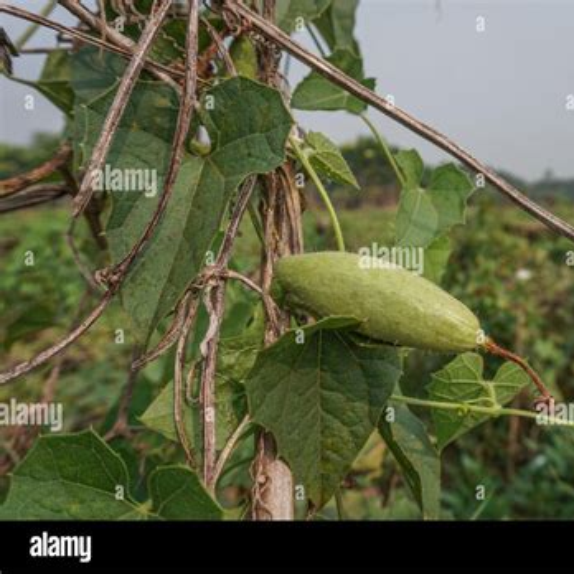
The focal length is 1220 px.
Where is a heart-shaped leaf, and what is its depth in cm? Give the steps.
Pixel: (322, 399)
Edges: (307, 497), (335, 317)
Size in the image = √((335 - 307)² + (497 - 317)²) = 182 px
Physical size ≈ 7.1 cm
Depth = focal length · physical size / size in the image = 1220 · 7.1 / 182 = 47.6 cm
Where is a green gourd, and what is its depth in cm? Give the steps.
Pixel: (378, 301)
Edges: (276, 266), (484, 337)
Size in the image = √((484 - 276)² + (337 - 266)²) = 220 px
Physical size ≈ 8.3 cm
Depth = focal length · physical size / size in the image = 1220 · 8.3 / 220 = 46.0 cm
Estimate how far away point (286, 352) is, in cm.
47.3
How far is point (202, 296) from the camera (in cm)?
47.3
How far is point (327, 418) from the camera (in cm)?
48.1
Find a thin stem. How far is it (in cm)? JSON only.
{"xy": [485, 409], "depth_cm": 53.1}
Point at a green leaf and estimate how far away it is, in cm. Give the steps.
Pixel: (195, 187)
Edges: (122, 302), (235, 78)
Size in the image = √((235 - 122)² + (302 - 78)²) = 251 px
Physical size ≈ 9.6 cm
Depth = focal length · physical size / size in the image = 1220 · 9.6 / 251 = 46.7 cm
